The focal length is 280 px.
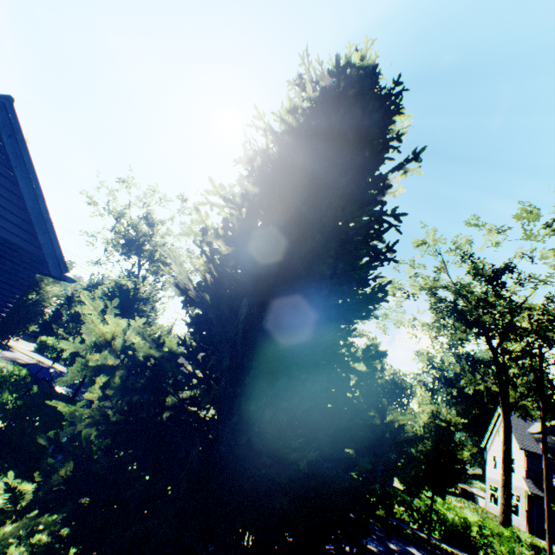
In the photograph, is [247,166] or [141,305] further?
[141,305]

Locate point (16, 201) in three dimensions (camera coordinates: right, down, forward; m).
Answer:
(-5.79, -1.68, 6.15)

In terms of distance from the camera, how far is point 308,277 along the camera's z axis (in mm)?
4754

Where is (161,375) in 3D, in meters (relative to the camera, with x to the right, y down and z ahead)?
(-1.66, 1.40, 3.97)

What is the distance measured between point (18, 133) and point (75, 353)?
385 inches

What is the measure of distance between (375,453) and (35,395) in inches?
399

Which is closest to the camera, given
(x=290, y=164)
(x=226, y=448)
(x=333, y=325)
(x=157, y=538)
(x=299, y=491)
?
(x=299, y=491)

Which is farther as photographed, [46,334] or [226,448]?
[46,334]

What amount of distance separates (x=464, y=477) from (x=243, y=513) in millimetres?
78426

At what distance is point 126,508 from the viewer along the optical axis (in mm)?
3248

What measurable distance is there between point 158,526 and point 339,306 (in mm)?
3660

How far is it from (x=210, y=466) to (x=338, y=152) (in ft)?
22.4

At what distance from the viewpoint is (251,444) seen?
3938 mm

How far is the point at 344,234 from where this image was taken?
6.18 metres

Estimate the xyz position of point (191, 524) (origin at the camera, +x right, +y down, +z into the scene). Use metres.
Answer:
(-1.09, 3.12, 3.51)

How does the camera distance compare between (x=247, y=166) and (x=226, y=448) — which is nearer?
(x=226, y=448)

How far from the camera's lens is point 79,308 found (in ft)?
14.1

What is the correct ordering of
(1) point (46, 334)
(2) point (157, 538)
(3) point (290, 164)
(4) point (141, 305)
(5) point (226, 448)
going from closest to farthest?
1. (2) point (157, 538)
2. (5) point (226, 448)
3. (3) point (290, 164)
4. (4) point (141, 305)
5. (1) point (46, 334)

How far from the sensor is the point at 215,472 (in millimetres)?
3580

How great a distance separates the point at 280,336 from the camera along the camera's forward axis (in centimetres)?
536

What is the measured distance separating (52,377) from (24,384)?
5220 mm

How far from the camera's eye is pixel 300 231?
5.48 meters

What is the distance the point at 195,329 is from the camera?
6102 millimetres
